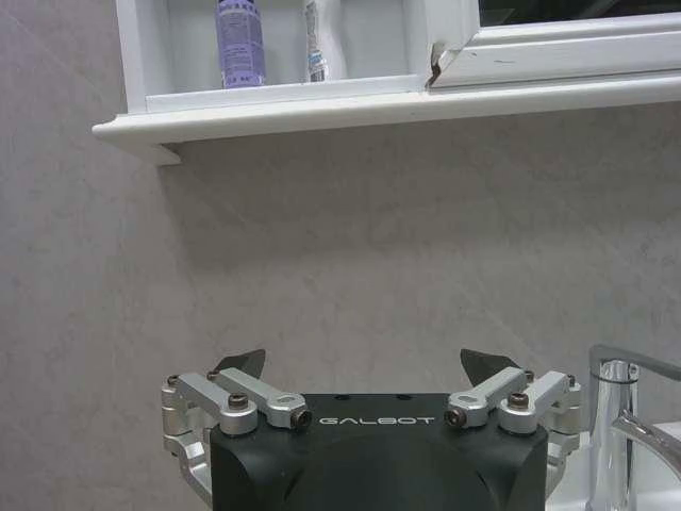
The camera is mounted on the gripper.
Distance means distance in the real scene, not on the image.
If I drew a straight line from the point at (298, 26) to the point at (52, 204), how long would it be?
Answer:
About 35.4 centimetres.
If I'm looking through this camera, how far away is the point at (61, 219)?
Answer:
About 48.5 centimetres.
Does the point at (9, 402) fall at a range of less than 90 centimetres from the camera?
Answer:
Yes.
